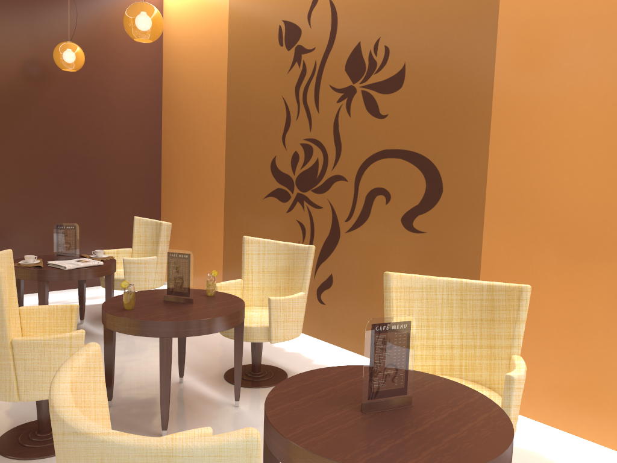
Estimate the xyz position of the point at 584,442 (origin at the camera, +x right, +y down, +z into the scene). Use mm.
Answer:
(1603, 1222, 3100)

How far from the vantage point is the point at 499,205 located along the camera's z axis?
3.33 m

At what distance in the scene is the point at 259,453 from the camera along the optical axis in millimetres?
995

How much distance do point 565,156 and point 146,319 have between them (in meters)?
2.52

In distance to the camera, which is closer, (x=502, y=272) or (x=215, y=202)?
(x=502, y=272)

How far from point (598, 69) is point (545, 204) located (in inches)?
30.6

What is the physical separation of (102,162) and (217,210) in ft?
5.39

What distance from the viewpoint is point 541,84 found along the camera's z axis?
3107mm

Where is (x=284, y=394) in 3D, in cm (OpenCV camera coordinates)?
(-9, 61, 201)

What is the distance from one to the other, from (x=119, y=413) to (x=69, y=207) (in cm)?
353

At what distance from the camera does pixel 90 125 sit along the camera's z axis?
6214 millimetres

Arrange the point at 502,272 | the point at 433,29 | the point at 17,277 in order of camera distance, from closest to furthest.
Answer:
the point at 502,272, the point at 433,29, the point at 17,277

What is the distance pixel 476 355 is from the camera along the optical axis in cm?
281

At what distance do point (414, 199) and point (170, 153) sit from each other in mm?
3840

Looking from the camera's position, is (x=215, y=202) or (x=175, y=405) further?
(x=215, y=202)

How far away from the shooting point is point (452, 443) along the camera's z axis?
1.69m

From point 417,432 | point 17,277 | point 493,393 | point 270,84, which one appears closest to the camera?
point 417,432

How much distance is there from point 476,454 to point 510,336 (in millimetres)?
1145

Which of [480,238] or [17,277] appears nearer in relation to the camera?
[480,238]

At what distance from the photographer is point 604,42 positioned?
2846mm

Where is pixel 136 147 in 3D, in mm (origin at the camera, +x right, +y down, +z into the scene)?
(-2128, -1040, 6609)

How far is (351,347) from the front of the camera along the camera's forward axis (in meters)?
4.36

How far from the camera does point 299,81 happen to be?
474 cm
